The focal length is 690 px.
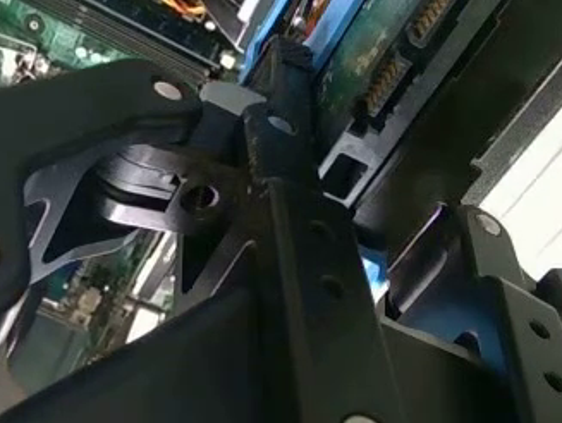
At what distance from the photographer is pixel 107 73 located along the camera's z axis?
0.105 m

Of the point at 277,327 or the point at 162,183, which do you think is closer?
the point at 277,327

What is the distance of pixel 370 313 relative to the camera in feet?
0.267

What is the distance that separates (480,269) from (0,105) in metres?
0.074

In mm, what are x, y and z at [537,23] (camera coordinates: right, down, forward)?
(46, -34, 118)

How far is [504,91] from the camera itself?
124 millimetres

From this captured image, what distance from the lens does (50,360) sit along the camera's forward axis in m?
0.426

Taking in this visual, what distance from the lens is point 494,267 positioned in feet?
0.366

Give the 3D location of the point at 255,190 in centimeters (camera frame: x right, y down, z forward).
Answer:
(-0.4, -0.3, 10.0)

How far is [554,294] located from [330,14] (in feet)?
0.263

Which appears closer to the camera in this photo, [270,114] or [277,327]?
[277,327]

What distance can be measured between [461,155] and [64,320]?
38.0 cm

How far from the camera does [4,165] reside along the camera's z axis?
0.262ft

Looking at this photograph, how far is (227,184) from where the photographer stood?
11.0cm

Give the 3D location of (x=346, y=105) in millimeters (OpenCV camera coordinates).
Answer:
(13, -21, 134)

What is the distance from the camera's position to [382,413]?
6.9 cm

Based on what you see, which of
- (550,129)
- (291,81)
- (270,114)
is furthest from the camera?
(550,129)

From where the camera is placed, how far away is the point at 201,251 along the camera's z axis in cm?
10.9

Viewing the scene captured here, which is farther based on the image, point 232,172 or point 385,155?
point 385,155

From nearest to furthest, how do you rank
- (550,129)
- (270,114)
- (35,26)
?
1. (270,114)
2. (35,26)
3. (550,129)

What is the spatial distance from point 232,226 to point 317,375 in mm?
39

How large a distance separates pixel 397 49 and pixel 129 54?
0.284 metres

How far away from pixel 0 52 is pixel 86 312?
18.0 cm
